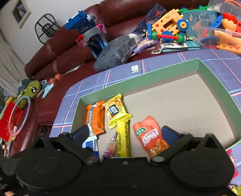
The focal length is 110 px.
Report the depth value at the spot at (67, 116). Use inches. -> About 15.7 inches.
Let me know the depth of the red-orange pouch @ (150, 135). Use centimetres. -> About 21.5 centimetres.
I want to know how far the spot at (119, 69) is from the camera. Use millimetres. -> About 461 millimetres.
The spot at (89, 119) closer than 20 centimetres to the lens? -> No.
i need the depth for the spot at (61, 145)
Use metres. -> About 0.069 metres.
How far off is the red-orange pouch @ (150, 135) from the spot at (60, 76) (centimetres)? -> About 115.1 centimetres.
